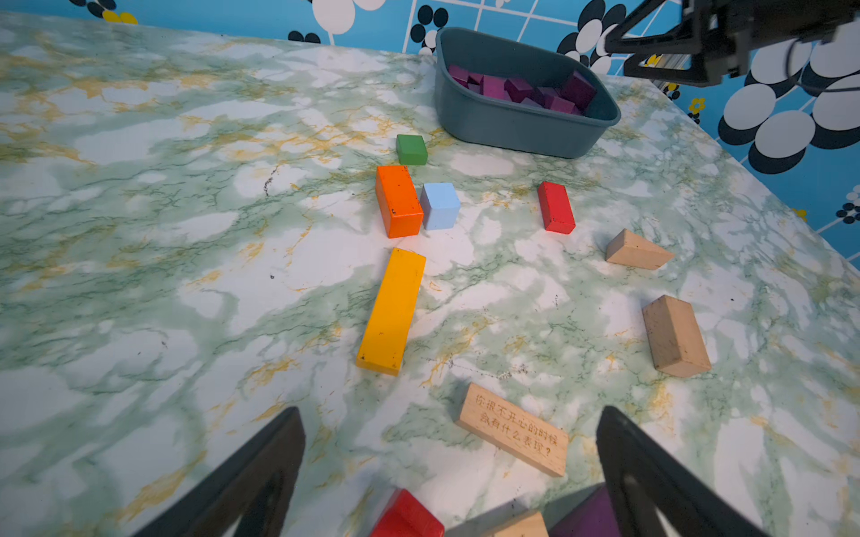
Laterally, the tan engraved wooden block at (497, 420) lies away from the gripper tips by 36 mm right.
The remaining forward travel before the fingers are even with the tan engraved wooden block at (497, 420) is 70 mm.
